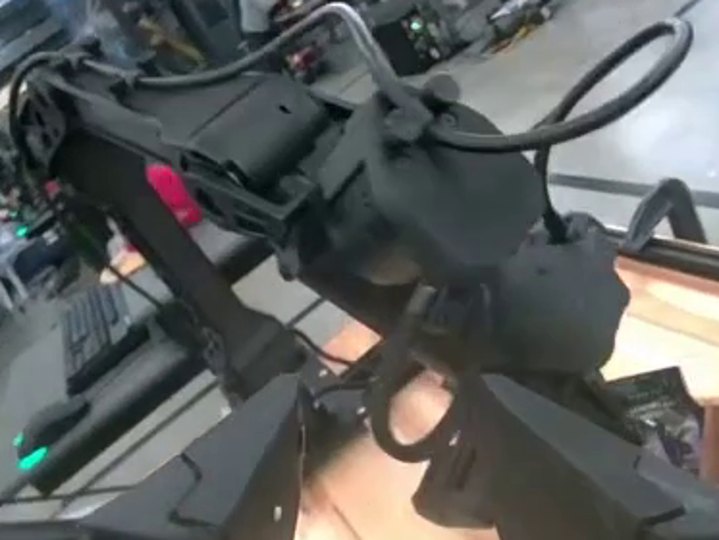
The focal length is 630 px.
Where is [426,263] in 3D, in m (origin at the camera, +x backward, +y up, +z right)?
(-0.237, 0.002, 0.025)

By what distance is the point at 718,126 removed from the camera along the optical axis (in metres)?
2.384

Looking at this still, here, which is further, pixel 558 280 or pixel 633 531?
pixel 558 280

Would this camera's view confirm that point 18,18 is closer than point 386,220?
No

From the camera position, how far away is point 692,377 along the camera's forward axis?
1.642 ft

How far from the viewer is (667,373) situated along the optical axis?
41.4 cm

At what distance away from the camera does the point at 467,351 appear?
280mm

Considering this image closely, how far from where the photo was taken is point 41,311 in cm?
488.5

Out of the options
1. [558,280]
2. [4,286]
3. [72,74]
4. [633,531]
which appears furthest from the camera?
[4,286]

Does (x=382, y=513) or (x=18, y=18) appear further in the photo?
(x=18, y=18)

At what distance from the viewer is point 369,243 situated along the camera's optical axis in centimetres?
25.0

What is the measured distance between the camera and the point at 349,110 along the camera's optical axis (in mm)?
295

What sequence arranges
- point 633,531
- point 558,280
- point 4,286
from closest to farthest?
point 633,531 → point 558,280 → point 4,286

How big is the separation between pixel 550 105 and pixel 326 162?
333.5 cm

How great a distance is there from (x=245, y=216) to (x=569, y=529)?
0.230 metres

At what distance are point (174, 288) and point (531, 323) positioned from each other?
0.364m

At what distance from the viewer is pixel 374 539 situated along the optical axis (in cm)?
52.9

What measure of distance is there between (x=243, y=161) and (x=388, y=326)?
0.338ft

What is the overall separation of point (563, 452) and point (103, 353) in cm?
99.8

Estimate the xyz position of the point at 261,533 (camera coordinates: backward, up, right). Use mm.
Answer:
(-72, -31, -12)

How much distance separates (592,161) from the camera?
267.2 cm

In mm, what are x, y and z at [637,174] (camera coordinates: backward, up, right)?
(-2409, 359, 1046)

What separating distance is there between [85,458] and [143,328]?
0.220 meters
